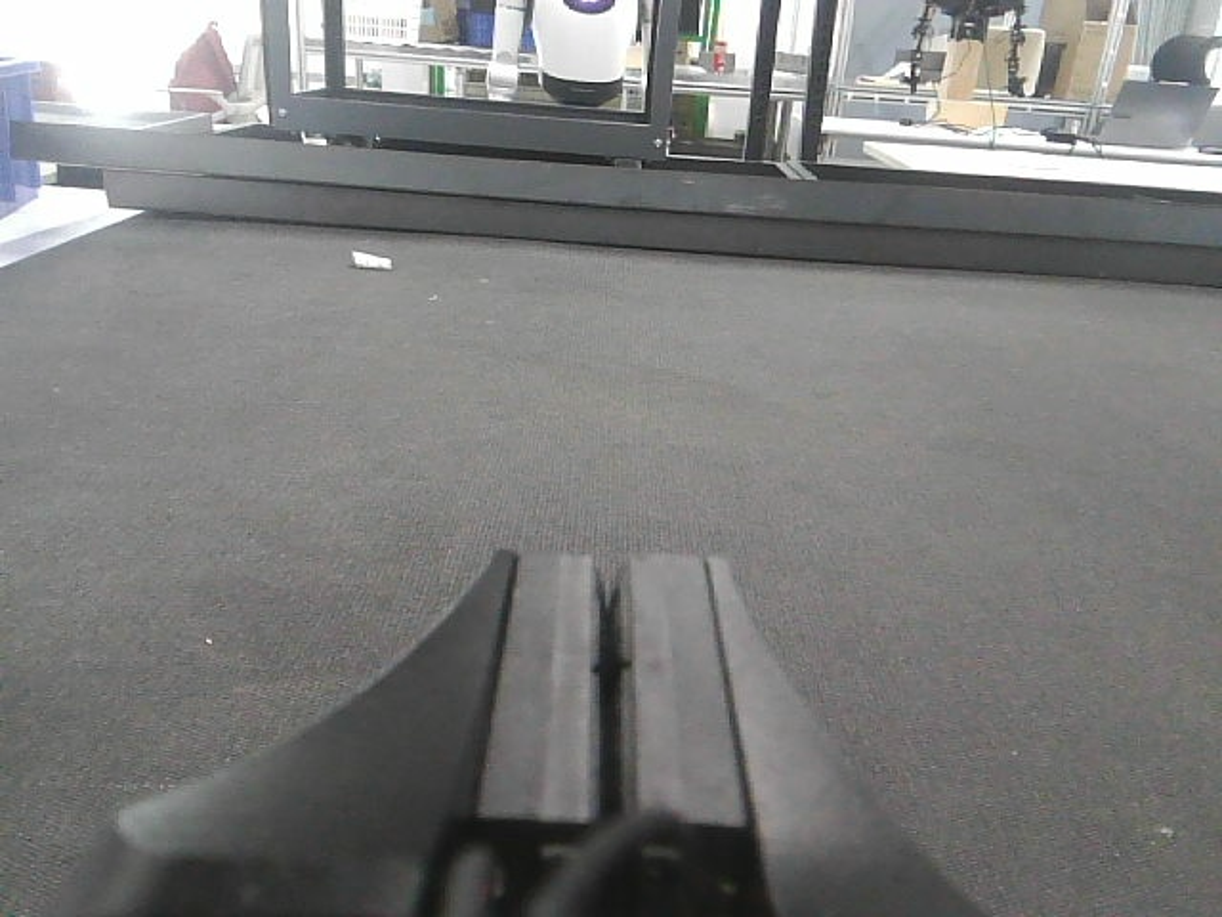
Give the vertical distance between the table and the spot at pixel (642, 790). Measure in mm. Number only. 156
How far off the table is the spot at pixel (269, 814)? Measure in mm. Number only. 161
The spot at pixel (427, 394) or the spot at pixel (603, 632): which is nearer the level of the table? spot at pixel (427, 394)
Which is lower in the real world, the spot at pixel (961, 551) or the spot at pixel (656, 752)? spot at pixel (961, 551)
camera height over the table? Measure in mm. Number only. 213
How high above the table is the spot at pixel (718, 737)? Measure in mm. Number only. 155
